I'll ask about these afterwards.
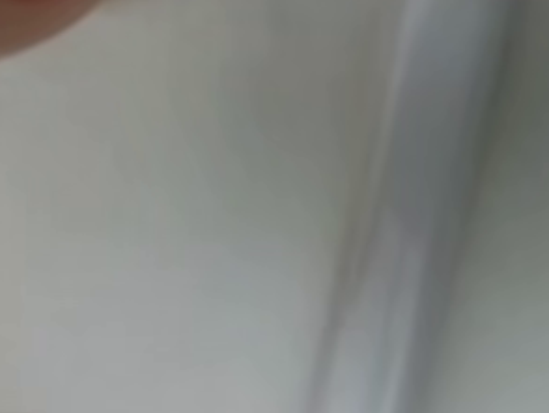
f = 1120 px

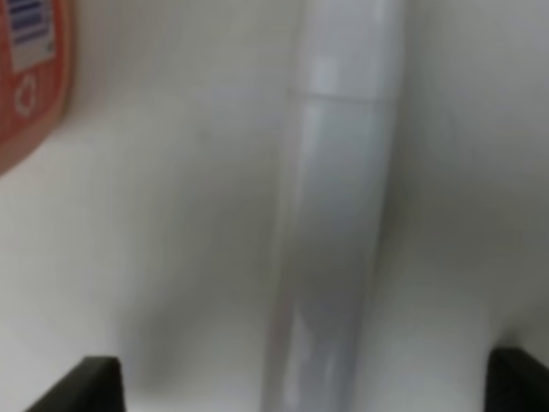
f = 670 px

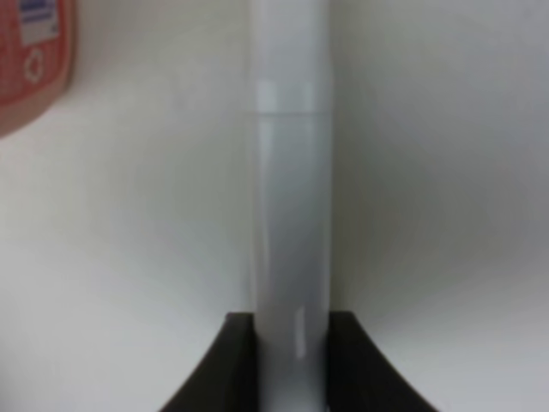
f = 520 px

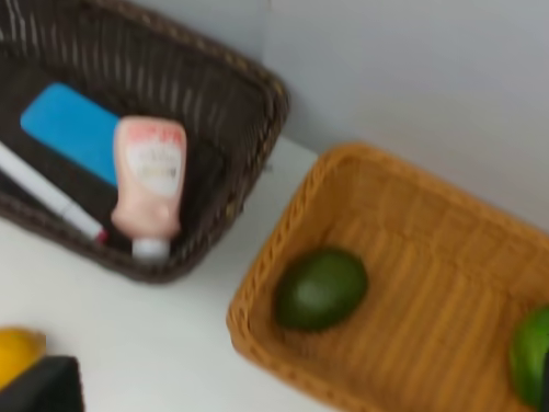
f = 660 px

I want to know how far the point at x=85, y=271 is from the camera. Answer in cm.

approx. 52.9 cm

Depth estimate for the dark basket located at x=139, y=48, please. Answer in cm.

approx. 53.5 cm

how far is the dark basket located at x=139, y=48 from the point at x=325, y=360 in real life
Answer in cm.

approx. 28.8 cm

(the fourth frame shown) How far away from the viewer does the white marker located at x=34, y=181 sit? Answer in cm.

approx. 52.7 cm

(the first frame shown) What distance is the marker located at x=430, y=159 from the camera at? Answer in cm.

approx. 16.4 cm

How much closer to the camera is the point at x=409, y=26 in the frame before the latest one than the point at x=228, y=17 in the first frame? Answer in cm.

5.4 cm

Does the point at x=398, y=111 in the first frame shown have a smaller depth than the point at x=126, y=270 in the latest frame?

yep

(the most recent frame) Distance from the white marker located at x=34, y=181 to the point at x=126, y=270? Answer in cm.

approx. 12.1 cm

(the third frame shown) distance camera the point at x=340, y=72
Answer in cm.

approx. 11.2 cm

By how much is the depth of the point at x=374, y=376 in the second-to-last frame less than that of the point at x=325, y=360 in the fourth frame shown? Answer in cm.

41.7 cm

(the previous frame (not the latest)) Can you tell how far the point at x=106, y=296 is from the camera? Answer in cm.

approx. 14.0 cm

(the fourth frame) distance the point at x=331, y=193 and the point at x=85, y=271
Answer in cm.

approx. 20.5 cm

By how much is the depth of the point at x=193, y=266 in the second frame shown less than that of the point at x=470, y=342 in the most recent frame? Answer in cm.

41.0 cm

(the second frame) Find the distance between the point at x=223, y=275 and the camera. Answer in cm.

approx. 12.7 cm

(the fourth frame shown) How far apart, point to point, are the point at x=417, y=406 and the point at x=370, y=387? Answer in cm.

approx. 3.9 cm

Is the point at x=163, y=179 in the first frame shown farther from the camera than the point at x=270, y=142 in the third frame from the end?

yep

